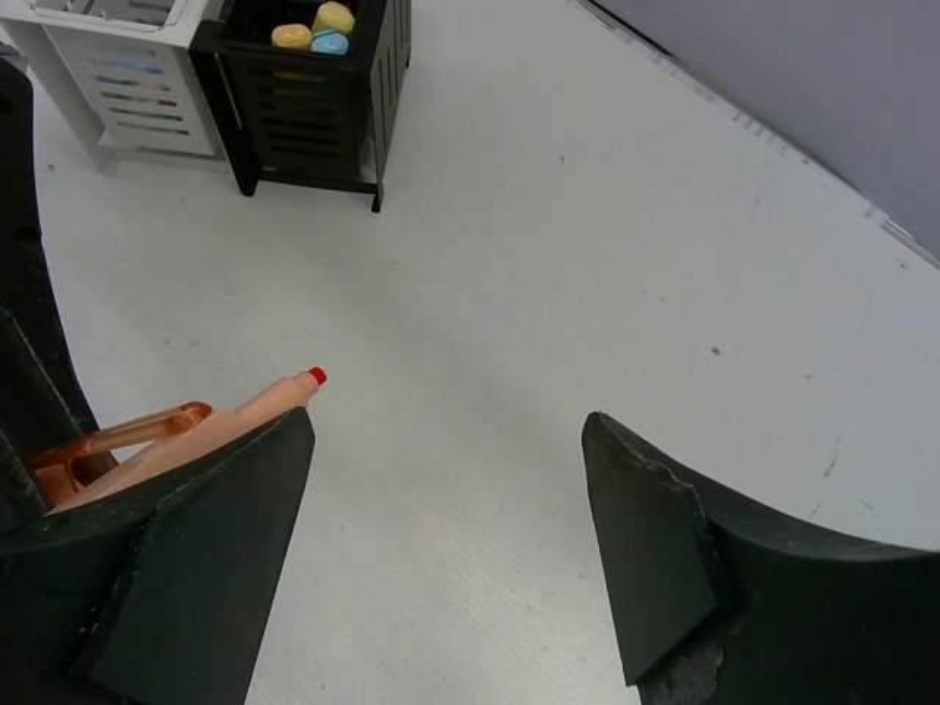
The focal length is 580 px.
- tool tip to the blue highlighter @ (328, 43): 295 mm
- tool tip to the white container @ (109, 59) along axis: 288 mm
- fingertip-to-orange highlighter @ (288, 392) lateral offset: left by 40 mm
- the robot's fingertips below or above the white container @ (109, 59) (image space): below
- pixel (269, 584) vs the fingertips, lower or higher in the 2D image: lower
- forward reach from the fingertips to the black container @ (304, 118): 288 mm
